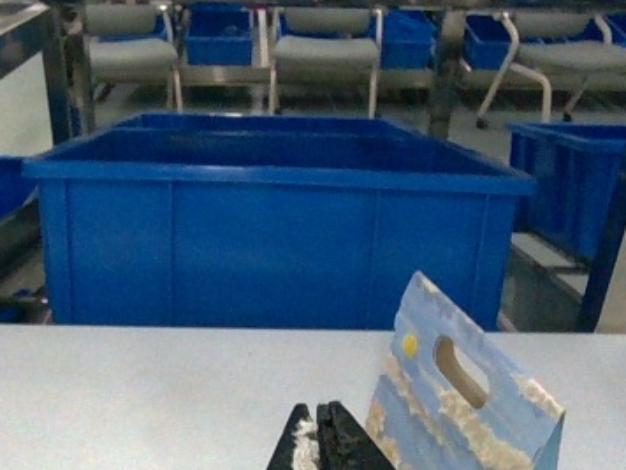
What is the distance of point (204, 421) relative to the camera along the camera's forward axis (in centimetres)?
51.2

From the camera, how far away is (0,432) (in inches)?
19.03

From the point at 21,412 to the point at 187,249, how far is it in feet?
0.734

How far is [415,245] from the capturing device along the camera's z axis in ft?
2.237

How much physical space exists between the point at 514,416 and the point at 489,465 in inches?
1.19

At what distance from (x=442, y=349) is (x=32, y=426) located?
1.010 feet

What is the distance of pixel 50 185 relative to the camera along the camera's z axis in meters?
0.642

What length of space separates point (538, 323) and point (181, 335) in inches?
16.56

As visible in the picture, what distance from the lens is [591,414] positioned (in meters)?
0.547

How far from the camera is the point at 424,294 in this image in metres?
0.385

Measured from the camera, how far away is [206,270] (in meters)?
0.675

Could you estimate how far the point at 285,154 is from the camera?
987 mm

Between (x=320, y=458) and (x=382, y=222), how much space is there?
0.585 m

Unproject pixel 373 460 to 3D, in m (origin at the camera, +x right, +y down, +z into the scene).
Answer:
(0.007, 0.027, 0.085)

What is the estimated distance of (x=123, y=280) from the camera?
67.3cm

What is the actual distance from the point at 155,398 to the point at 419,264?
0.289 meters

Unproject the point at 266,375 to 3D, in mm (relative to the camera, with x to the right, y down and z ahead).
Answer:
(-38, 113, 562)

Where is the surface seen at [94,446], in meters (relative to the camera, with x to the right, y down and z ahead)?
(-0.154, 0.148, 0.478)
